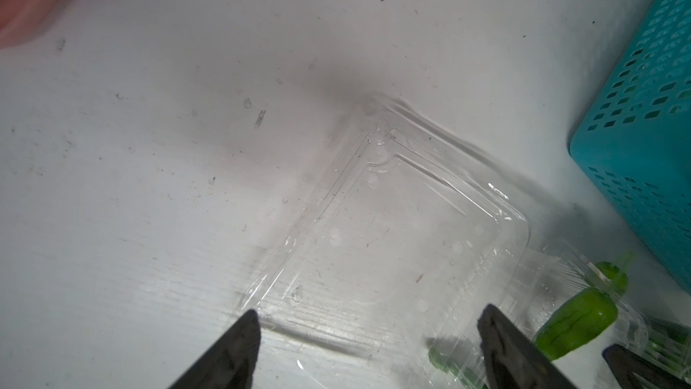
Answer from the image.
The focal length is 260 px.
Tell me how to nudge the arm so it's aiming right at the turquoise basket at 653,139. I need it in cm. right: 18.4 and up: 3.4
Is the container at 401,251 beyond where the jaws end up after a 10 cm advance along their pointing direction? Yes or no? no
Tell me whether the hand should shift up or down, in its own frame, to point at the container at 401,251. down
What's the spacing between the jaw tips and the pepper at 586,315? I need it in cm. 17.4
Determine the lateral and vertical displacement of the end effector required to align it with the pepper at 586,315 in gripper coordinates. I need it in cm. right: 15.1 and down: 6.9
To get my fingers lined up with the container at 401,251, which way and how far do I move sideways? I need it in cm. right: 2.7
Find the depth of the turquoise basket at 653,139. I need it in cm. 16.3
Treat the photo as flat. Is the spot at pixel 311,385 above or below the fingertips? below
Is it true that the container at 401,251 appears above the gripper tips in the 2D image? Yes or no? yes
